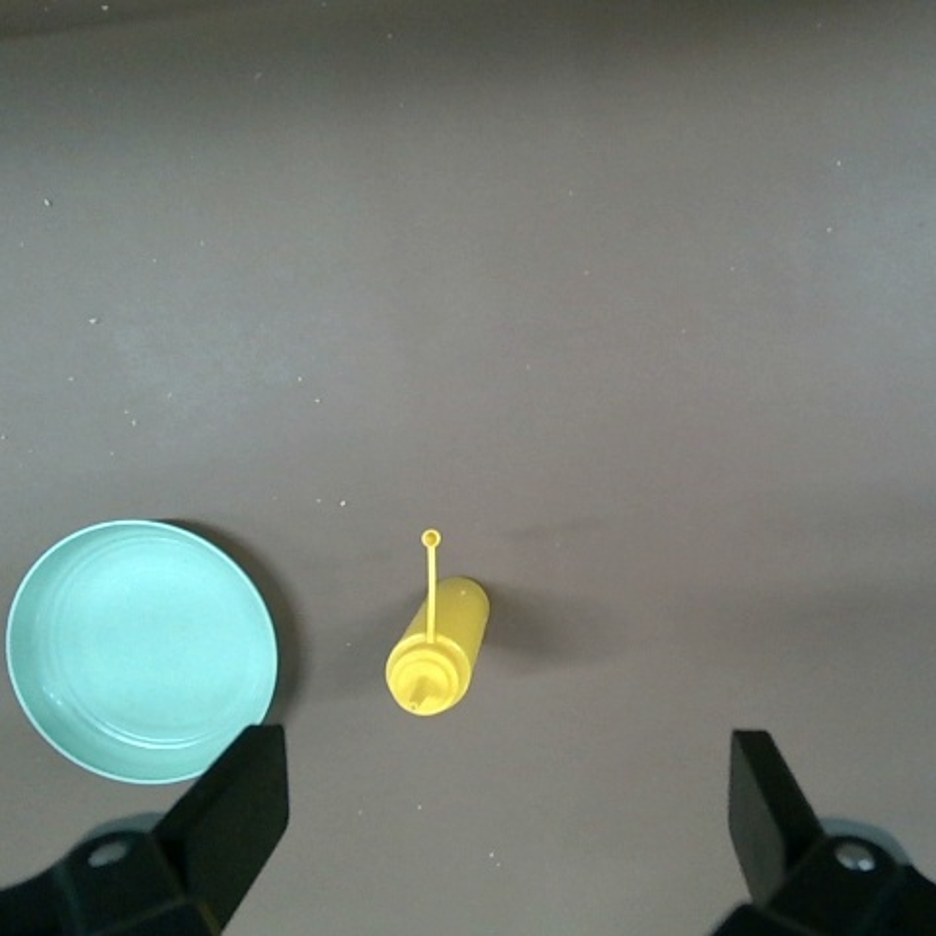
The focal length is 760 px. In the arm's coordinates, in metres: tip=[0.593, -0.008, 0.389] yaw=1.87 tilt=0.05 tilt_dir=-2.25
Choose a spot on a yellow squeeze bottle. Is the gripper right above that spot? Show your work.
Yellow squeeze bottle: at (429, 671)
Spot straight below the gripper: (562, 514)
Gap right in the image ≈ -0.069 m
Gap up in the image ≈ -0.067 m
Image right, in the arm's axes = (cos(yaw), sin(yaw)) = (cos(1.87), sin(1.87)) = (-0.295, 0.956)
Image up, in the arm's axes = (-sin(yaw), cos(yaw)) = (-0.956, -0.295)
Move = gap right × image right + gap up × image up = -0.069 × (-0.295, 0.956) + (-0.067) × (-0.956, -0.295) = (0.084, -0.046) m
Goal = tip + move = (0.593, -0.008) + (0.084, -0.046) = (0.677, -0.054) m
Distance to move = √(0.084² + (-0.046)²) = 0.096 m
Lined up (within 0.02 m)? 0.096 ≥ 0.02, so no
